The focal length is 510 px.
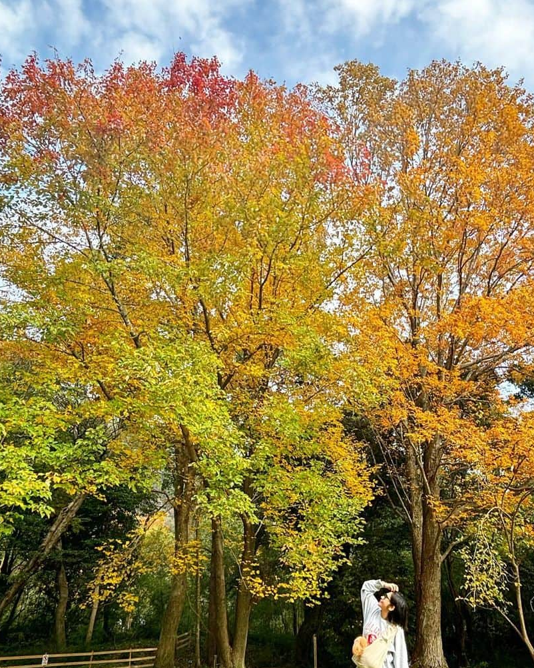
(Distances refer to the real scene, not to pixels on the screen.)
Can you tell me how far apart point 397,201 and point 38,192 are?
22.7 ft

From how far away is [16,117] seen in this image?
27.0ft

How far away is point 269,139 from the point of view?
8943 millimetres

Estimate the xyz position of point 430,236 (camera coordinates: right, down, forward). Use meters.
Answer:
(3.30, -1.94, 10.18)

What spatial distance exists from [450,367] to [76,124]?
823 centimetres

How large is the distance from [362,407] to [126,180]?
19.5 feet

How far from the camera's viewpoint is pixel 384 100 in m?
11.9

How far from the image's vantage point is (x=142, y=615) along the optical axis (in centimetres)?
2094

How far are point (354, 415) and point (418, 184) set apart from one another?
544 centimetres

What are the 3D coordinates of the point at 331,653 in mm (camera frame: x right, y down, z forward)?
(1759, 8775, 13185)

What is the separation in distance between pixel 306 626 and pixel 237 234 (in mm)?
11949

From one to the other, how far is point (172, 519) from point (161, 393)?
25.4m

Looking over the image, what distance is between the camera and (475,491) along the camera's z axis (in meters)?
9.74

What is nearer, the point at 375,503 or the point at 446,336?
the point at 446,336

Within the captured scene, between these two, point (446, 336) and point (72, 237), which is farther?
point (446, 336)

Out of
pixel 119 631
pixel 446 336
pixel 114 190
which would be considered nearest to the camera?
pixel 114 190

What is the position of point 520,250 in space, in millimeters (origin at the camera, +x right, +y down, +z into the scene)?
(5200, -1710, 10235)

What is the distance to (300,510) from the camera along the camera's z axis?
349 inches

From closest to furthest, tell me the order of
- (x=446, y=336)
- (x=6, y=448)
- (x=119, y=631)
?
1. (x=6, y=448)
2. (x=446, y=336)
3. (x=119, y=631)

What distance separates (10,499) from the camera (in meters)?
6.15

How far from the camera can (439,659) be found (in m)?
9.65

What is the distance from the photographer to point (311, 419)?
891cm

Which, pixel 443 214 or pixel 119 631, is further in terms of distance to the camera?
pixel 119 631
